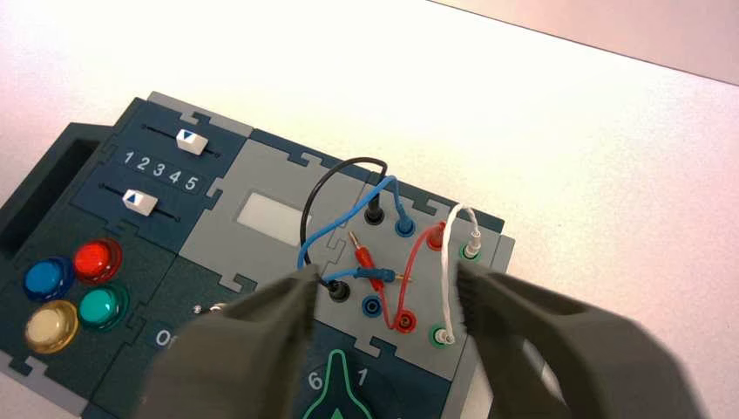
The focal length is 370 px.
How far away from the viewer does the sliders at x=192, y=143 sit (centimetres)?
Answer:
26.9 centimetres.
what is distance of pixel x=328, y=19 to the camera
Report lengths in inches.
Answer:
About 17.2 inches.
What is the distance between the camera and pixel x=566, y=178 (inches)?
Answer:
It's roughly 13.8 inches from the lens.
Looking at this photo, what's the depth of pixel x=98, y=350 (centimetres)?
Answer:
Around 23.7 centimetres.
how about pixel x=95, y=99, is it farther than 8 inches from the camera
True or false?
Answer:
True
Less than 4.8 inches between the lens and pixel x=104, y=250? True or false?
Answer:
False
